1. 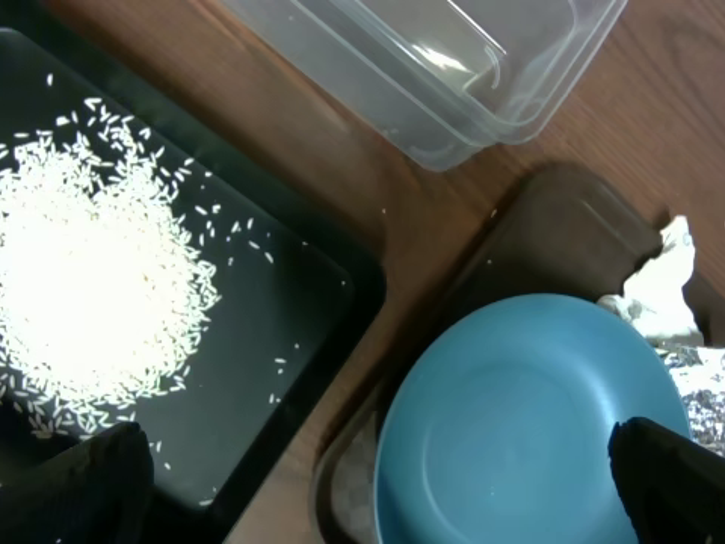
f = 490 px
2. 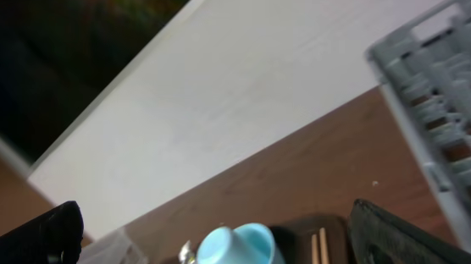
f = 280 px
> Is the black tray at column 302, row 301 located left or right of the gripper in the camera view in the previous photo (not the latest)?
Left
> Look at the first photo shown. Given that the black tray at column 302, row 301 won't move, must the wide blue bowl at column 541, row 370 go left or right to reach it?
Left
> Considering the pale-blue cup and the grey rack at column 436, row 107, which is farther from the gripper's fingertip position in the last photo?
The grey rack
